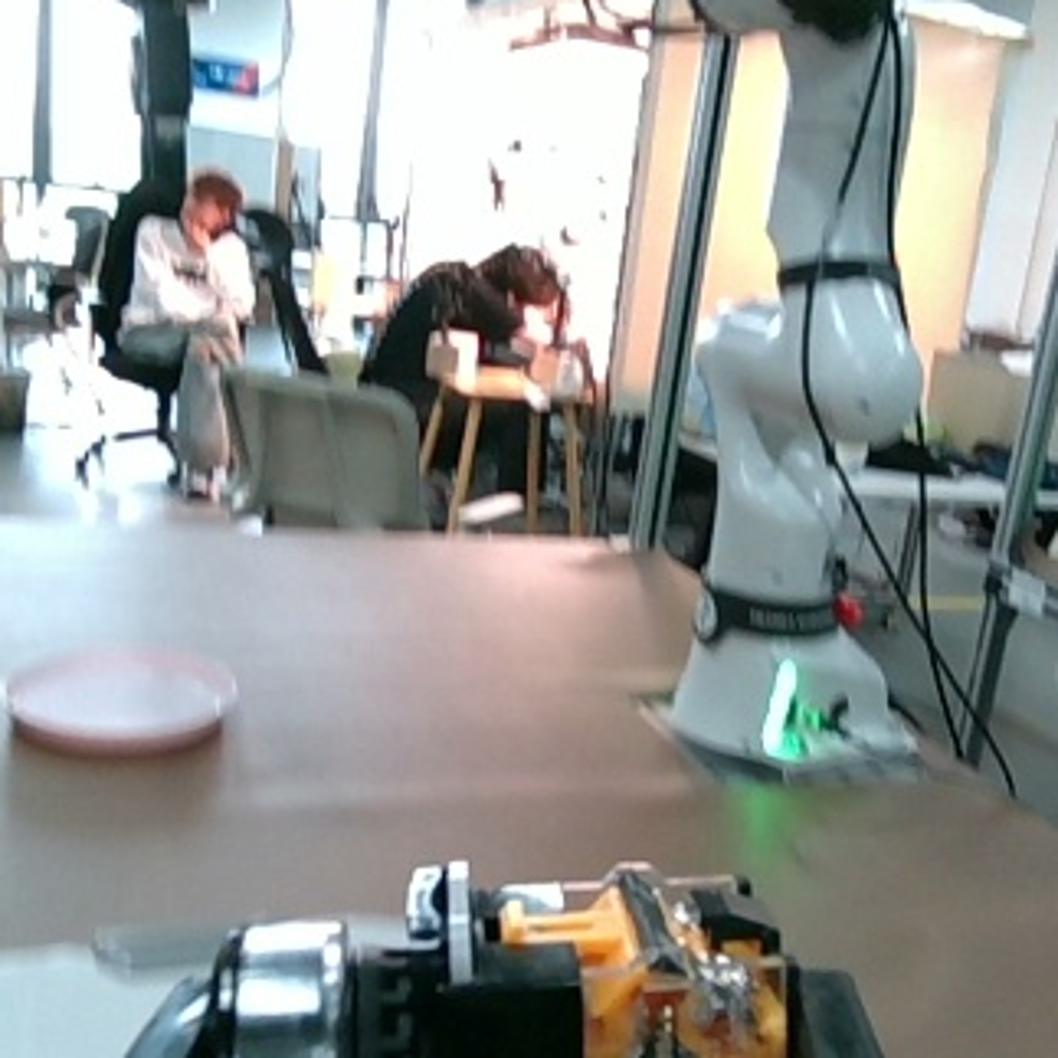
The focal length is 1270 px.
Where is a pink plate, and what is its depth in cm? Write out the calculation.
Pixel: (96, 699)
Opposite edges: (4, 702), (234, 702)
Span in pixels = 234 - 4 = 230 px
True span ~ 17.6 cm
Distance = focal length * true span / span in pixels = 1270 * 17.6 / 230 = 97.2 cm
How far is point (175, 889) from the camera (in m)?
0.803
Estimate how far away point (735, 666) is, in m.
1.132
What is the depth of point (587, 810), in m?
0.993
